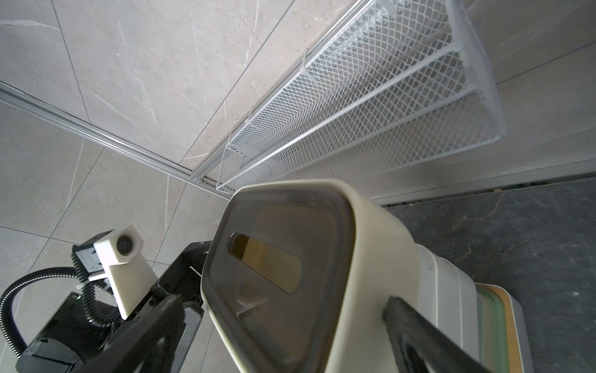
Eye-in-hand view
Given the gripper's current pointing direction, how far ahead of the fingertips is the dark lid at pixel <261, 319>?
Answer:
2.0 cm from the fingertips.
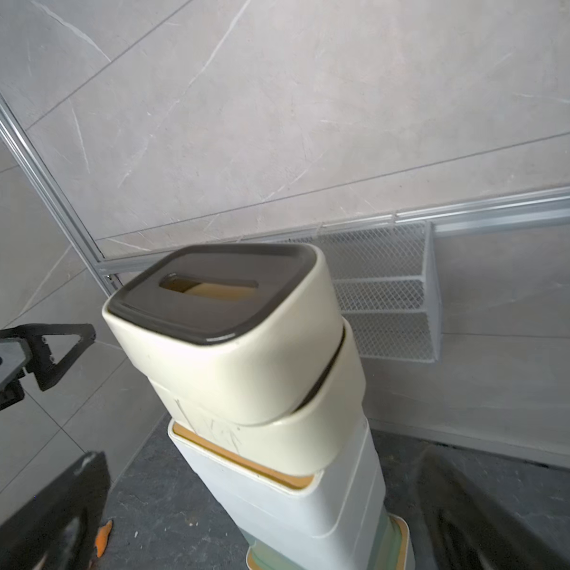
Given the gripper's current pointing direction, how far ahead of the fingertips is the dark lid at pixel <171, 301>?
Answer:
15.0 cm from the fingertips.
